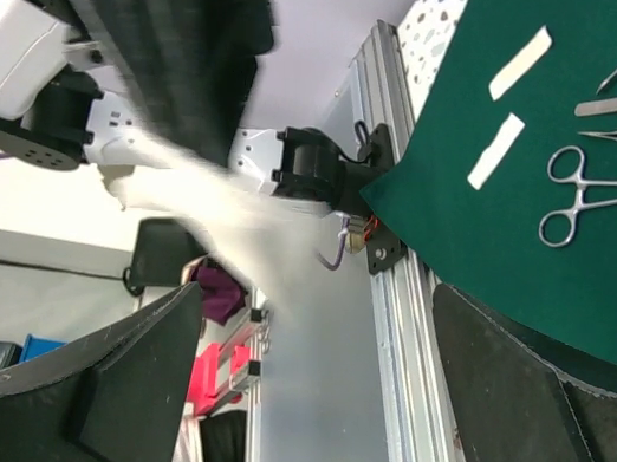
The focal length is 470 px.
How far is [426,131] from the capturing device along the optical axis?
0.52 m

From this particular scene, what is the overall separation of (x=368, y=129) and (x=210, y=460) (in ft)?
2.75

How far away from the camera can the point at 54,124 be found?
42.8 cm

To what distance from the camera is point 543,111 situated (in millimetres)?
368

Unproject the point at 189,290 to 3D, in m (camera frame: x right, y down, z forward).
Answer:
(-0.034, 0.017, 0.132)

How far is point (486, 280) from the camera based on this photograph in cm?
39.2

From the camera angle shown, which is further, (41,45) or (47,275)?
(47,275)

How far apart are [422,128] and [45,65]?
1.222 feet

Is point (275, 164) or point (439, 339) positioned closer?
point (439, 339)

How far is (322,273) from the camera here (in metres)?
0.72

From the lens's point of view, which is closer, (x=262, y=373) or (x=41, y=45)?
(x=41, y=45)

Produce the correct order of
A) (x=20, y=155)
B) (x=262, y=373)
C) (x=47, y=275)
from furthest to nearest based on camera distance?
(x=47, y=275) → (x=262, y=373) → (x=20, y=155)

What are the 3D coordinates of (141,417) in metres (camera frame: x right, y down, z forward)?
(-0.035, 0.039, 0.096)

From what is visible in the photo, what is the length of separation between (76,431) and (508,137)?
0.40m

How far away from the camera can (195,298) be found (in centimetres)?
13.6

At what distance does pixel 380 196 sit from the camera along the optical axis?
0.56 m

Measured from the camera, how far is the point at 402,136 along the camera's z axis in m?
0.58

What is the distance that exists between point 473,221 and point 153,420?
37.2 cm

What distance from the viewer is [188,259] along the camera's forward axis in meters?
2.41

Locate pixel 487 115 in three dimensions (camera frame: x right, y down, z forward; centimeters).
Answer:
(16.7, -10.8, 42.9)

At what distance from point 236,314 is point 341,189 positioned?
1594 millimetres

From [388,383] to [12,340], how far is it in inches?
81.51

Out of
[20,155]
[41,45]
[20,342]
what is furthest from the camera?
[20,342]
